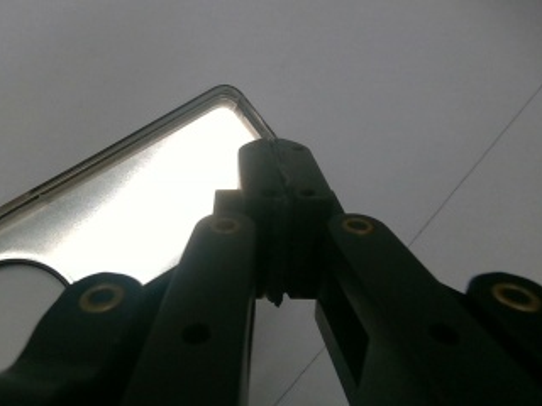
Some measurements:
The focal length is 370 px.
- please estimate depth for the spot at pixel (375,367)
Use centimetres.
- around 6.2 cm
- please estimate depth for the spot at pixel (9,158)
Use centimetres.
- around 14.4 cm
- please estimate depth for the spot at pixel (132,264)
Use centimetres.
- around 14.3 cm
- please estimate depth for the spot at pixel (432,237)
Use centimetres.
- around 17.1 cm
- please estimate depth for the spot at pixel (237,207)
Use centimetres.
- around 9.0 cm
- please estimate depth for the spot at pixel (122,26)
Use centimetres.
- around 17.0 cm
